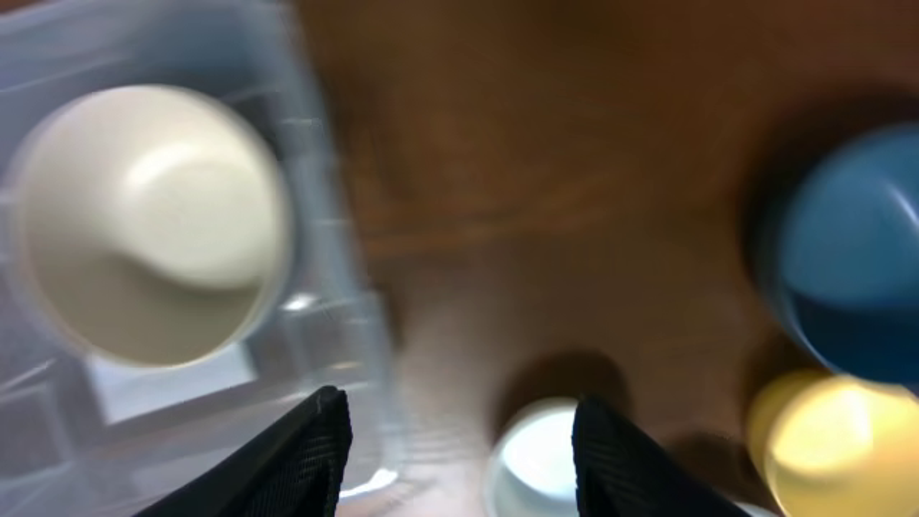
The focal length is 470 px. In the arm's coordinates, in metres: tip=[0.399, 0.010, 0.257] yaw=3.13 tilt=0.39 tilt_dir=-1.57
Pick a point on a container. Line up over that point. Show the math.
Container: pixel (117, 430)
Going straight down, the gripper lands at: (458, 288)
Error right in the picture: about -0.277 m
Error up in the picture: about -0.119 m
Picture right, in the arm's axes = (cos(yaw), sin(yaw)) = (cos(3.13), sin(3.13)) = (-1.000, 0.012)
Picture up, in the arm's axes = (-sin(yaw), cos(yaw)) = (-0.012, -1.000)
Move = error right * picture right + error up * picture up = -0.277 * (-1.000, 0.012) + (-0.119) * (-0.012, -1.000) = (0.278, 0.116) m
New position = tip + move = (0.399, 0.010) + (0.278, 0.116) = (0.677, 0.126) m
Length of the move = sqrt(0.278^2 + 0.116^2) = 0.301 m
Lined up already (within 0.02 m)? 0.301 >= 0.02, so no
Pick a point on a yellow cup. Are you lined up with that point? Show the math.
Yellow cup: pixel (830, 422)
Going straight down, the gripper lands at: (458, 288)
Error right in the picture: about 0.296 m
Error up in the picture: about -0.105 m
Picture right, in the arm's axes = (cos(yaw), sin(yaw)) = (cos(3.13), sin(3.13)) = (-1.000, 0.012)
Picture up, in the arm's axes = (-sin(yaw), cos(yaw)) = (-0.012, -1.000)
Move = error right * picture right + error up * picture up = 0.296 * (-1.000, 0.012) + (-0.105) * (-0.012, -1.000) = (-0.295, 0.109) m
New position = tip + move = (0.399, 0.010) + (-0.295, 0.109) = (0.104, 0.119) m
Length of the move = sqrt((-0.295)^2 + 0.109^2) = 0.314 m
Lined up (within 0.02 m)? 0.314 >= 0.02, so no
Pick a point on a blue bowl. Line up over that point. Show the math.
Blue bowl: pixel (837, 250)
Going straight down, the gripper lands at: (458, 288)
Error right in the picture: about 0.292 m
Error up in the picture: about 0.031 m
Picture right, in the arm's axes = (cos(yaw), sin(yaw)) = (cos(3.13), sin(3.13)) = (-1.000, 0.012)
Picture up, in the arm's axes = (-sin(yaw), cos(yaw)) = (-0.012, -1.000)
Move = error right * picture right + error up * picture up = 0.292 * (-1.000, 0.012) + 0.031 * (-0.012, -1.000) = (-0.292, -0.027) m
New position = tip + move = (0.399, 0.010) + (-0.292, -0.027) = (0.107, -0.017) m
Length of the move = sqrt((-0.292)^2 + (-0.027)^2) = 0.293 m
Lined up already (within 0.02 m)? 0.293 >= 0.02, so no
